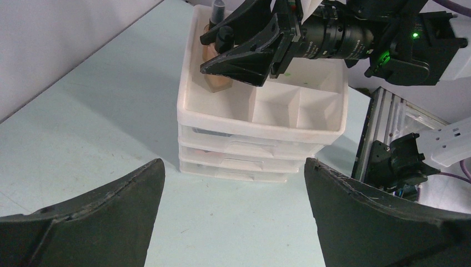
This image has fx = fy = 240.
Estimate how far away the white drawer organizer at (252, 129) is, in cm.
32.8
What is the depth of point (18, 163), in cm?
44.4
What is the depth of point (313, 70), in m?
0.38
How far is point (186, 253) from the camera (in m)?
0.43
